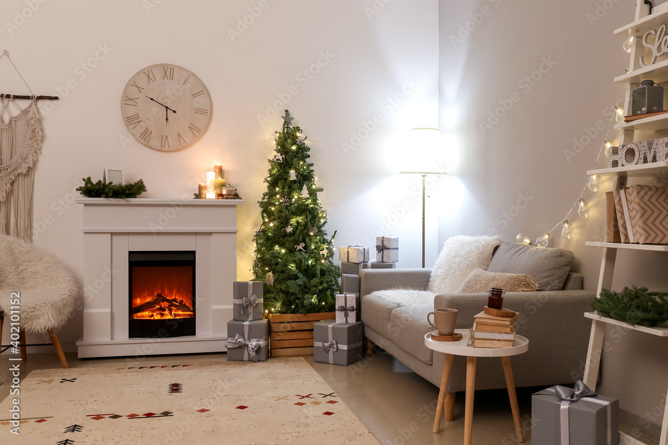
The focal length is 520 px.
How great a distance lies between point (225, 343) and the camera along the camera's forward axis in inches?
156

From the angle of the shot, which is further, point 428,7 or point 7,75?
point 428,7

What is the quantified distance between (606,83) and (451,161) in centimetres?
188

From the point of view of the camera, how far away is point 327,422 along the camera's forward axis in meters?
2.51

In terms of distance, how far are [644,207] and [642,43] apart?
2.41 feet

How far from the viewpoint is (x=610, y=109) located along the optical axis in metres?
2.66

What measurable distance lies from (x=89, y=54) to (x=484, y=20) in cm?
306

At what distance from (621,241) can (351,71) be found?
2.97 meters

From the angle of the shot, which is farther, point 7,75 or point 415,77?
point 415,77

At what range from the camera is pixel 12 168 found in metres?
3.94

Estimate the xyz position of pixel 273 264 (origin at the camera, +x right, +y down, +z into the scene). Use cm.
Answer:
(-46, 32, 400)

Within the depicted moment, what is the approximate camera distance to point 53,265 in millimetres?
3828

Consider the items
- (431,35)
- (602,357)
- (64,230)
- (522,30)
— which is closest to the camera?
(602,357)

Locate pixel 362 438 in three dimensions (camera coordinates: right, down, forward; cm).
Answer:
(13, 96, 232)

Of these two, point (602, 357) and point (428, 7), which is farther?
point (428, 7)

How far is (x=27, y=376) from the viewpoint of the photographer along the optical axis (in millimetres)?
3289

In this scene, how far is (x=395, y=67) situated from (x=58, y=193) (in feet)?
9.88

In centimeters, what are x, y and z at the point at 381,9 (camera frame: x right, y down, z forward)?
(42, -192, 469)

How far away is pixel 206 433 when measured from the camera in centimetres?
238

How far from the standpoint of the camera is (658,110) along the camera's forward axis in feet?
6.93

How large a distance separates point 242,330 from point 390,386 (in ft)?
3.86

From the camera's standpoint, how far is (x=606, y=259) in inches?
92.7

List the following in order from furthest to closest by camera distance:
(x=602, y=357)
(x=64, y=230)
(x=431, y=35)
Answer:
(x=431, y=35)
(x=64, y=230)
(x=602, y=357)
